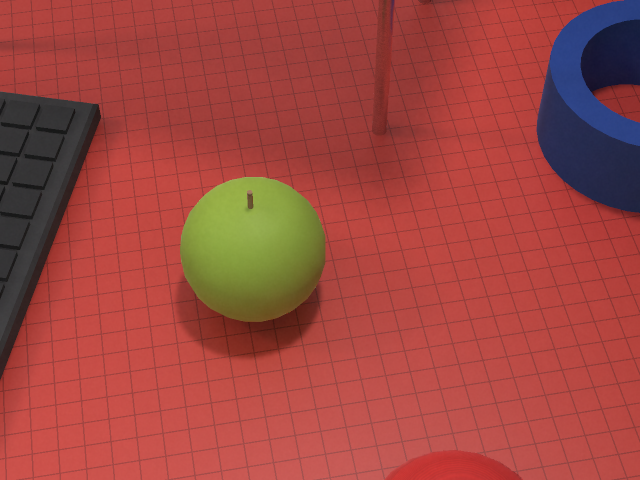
What is the depth value of the point at (x=327, y=215), in metres?
0.628 m
Does the point at (x=557, y=230) sit beyond the 1 m mark from the camera? True or false?
false
Looking at this photo, what's the depth of the point at (x=207, y=271), in metres?
0.550 m
Could you estimate how far the point at (x=201, y=375) is from the camera, in metres?
0.571 m
How far does the point at (x=56, y=154) lie from the point of view of this shot, in metres?
0.631 m
Please determine how far apart the point at (x=327, y=215) and the point at (x=56, y=154) are. Report lengths in metres.
0.141 m
